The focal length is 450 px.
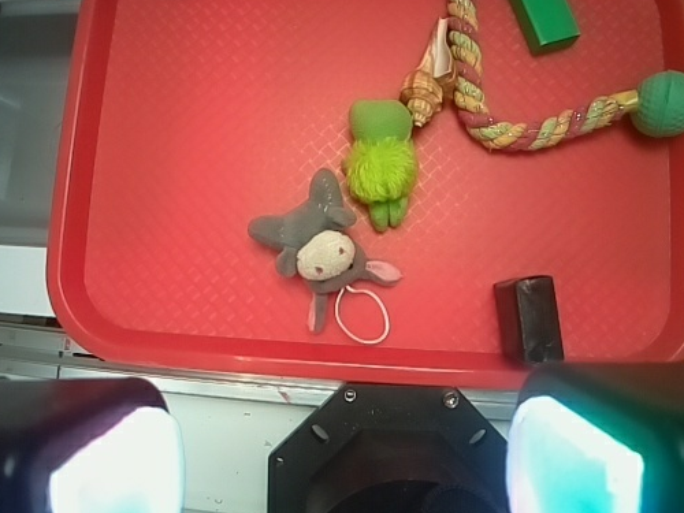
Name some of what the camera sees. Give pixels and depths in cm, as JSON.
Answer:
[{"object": "green fuzzy toy", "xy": [383, 167], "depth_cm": 26.0}, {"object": "grey stuffed mouse", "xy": [319, 249], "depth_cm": 25.3}, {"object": "green rectangular block", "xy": [541, 2], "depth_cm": 28.9}, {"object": "black box", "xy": [530, 316], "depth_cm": 23.8}]

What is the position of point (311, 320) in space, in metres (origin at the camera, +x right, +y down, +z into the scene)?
(-0.019, 0.040, 0.282)

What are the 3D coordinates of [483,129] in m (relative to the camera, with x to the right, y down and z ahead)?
(0.089, -0.079, 0.280)

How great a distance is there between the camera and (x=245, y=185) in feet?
0.97

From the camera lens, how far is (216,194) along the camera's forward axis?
0.968 ft

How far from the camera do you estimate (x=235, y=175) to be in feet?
0.97

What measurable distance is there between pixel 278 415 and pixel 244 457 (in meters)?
0.03

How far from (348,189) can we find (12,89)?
25.6cm

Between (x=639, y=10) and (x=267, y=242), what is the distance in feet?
1.01

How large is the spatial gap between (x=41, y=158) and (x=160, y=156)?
8.9cm

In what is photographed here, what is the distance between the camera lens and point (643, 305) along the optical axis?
0.928 ft

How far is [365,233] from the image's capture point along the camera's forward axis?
0.29m

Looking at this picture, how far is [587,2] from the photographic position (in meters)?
0.30

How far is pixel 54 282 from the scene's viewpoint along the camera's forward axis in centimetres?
27.4

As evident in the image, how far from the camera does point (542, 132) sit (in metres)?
0.28
